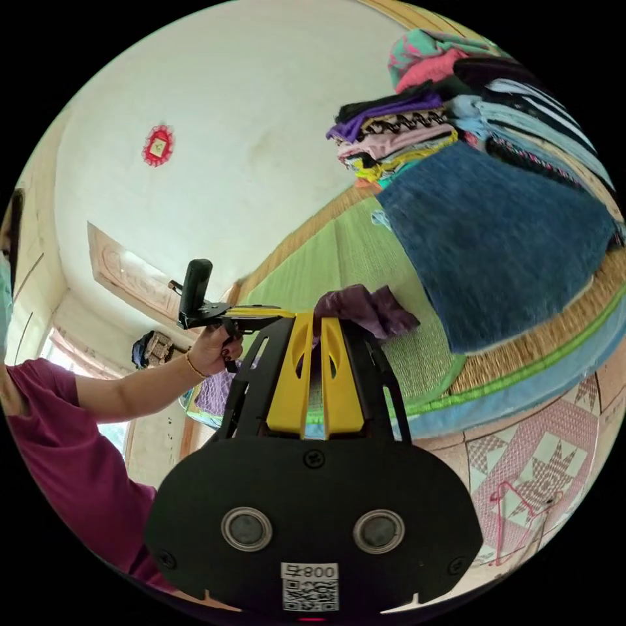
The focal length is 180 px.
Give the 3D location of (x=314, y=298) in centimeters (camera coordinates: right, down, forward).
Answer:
(-0.8, -9.8, 88.1)

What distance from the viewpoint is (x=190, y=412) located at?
153.4 centimetres

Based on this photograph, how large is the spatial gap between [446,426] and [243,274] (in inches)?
93.98

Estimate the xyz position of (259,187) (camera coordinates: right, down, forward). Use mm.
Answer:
(-522, -1199, 1375)

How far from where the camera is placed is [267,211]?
5.153 feet

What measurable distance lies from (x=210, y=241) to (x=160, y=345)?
3.129m

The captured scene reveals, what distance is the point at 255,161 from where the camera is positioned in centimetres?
117.9

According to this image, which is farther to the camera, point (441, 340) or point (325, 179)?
point (325, 179)

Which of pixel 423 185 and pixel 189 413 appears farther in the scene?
pixel 189 413

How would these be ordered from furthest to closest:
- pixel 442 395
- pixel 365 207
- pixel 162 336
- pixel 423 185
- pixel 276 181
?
pixel 162 336, pixel 276 181, pixel 365 207, pixel 423 185, pixel 442 395

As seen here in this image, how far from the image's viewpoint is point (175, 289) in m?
2.362

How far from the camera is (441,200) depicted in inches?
15.10

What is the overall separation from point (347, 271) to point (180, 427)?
586.1 cm

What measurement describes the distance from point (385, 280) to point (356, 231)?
1.497ft

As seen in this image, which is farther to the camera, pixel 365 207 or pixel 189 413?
pixel 189 413

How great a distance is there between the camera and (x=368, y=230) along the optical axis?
831 millimetres

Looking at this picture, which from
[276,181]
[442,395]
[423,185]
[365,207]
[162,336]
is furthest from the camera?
[162,336]

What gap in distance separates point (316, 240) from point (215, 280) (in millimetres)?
1731

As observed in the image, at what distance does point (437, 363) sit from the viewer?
356 millimetres

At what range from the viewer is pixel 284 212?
158.5 centimetres

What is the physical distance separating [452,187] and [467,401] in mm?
572

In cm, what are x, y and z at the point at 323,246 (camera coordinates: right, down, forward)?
(4.3, -45.0, 109.4)

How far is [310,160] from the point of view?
1191 millimetres
